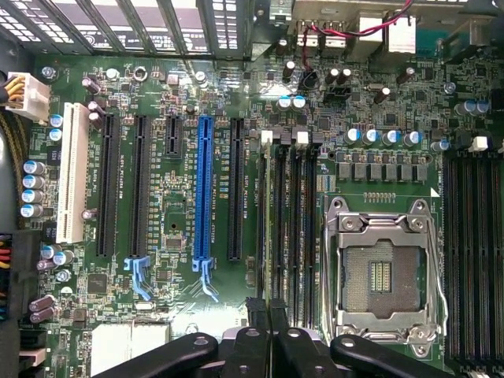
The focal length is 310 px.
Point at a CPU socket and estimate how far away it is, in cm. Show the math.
Position in the image: (382, 289)
Opposite edges: (321, 275), (440, 278)
Size in the image = √((440 - 321)² + (278 - 275)²) = 119 px
Actual size ≈ 7.8 cm
Depth = focal length · actual size / size in the image = 310 · 7.8 / 119 = 20.3 cm
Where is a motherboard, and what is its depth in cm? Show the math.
Position in the image: (207, 185)
Opposite edges: (36, 217), (445, 212)
Size in the image = √((445 - 36)² + (217 - 212)²) = 409 px
Actual size ≈ 26.9 cm
Depth = focal length · actual size / size in the image = 310 · 26.9 / 409 = 20.4 cm
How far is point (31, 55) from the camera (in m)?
0.203
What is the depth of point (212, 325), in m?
0.197
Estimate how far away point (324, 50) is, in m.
0.201
